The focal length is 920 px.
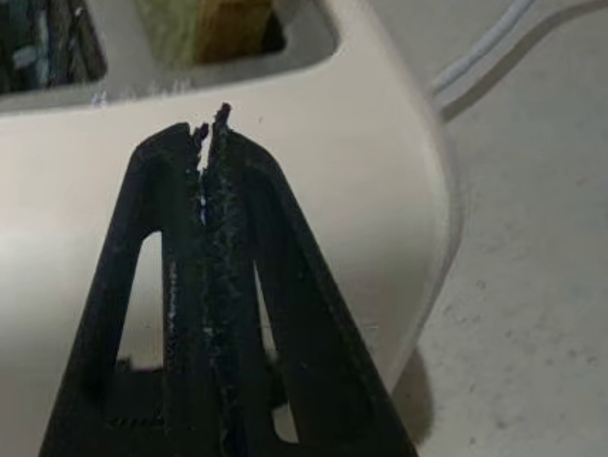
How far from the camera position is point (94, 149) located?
7.16 inches

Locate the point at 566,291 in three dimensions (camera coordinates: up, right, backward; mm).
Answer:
(-25, 103, -407)

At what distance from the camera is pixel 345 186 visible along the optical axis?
0.192 meters

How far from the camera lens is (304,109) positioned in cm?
19.9

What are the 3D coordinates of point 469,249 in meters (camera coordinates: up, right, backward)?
(-0.008, 0.066, -0.407)

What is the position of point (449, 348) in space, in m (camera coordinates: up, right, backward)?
(-0.046, 0.054, -0.377)

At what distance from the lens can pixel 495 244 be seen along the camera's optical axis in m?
0.413

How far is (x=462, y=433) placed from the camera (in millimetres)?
356

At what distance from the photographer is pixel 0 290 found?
16.7 centimetres

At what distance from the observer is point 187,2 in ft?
0.664

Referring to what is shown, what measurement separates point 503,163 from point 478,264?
0.060 m

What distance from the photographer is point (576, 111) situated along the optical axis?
47.1 cm

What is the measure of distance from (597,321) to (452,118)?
0.112 m

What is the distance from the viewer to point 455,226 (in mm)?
206
